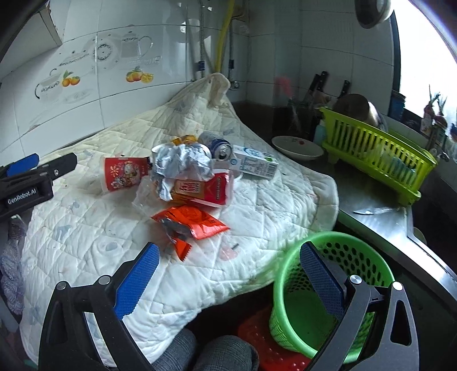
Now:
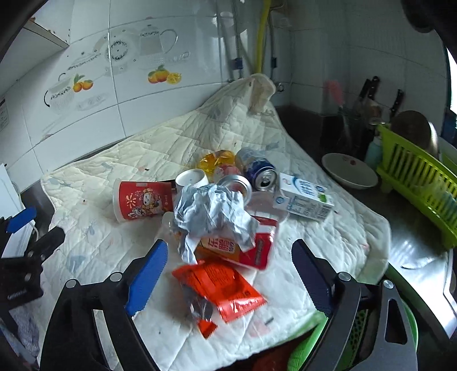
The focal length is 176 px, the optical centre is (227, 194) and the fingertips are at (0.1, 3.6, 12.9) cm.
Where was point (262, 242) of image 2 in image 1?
[220, 179]
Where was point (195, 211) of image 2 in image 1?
[170, 160]
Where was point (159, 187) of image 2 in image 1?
[137, 161]
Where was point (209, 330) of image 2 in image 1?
[185, 251]
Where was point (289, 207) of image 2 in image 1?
[242, 168]
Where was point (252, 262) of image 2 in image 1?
[214, 197]
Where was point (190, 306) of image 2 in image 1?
[168, 236]
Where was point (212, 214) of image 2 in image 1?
[182, 158]
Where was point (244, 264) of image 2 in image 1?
[208, 202]
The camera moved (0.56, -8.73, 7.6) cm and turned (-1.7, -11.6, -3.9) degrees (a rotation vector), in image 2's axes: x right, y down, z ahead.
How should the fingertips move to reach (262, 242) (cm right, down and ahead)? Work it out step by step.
Same point in image 1: (220, 179)
Lens distortion: small
Without the rotation = (220, 179) rotated by (1.7, 11.6, 3.9) degrees = (257, 174)
Shift in y = 174 - 242 = -68 px
Pixels from centre = 174 - 194 = -20 px
Depth = (focal length · move down - pixels from centre · move ahead) / shift = (176 · (-8.73) - (-20) · 7.6) / (-68) = (-1536.48 - (-152)) / (-68) = -1384.48 / (-68) = 20.4 cm
Right of the camera ≈ 4.2 cm
Down from the camera ≈ 5.8 cm
Offset = (right, down, depth) - fingertips = (4.2, 5.8, 20.4) - (0.1, 3.6, 12.9) = (4.1, 2.2, 7.5) cm
Between the fingers? no
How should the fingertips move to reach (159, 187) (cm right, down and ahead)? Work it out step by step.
Same point in image 1: (137, 161)
Lens distortion: too large to triangulate
Depth ≈ 31.6 cm
Right of the camera ≈ -13.0 cm
Down from the camera ≈ -1.2 cm
Offset = (right, down, depth) - fingertips = (-13.0, -1.2, 31.6) - (0.1, 3.6, 12.9) = (-13.1, -4.8, 18.7) cm
Between the fingers? no
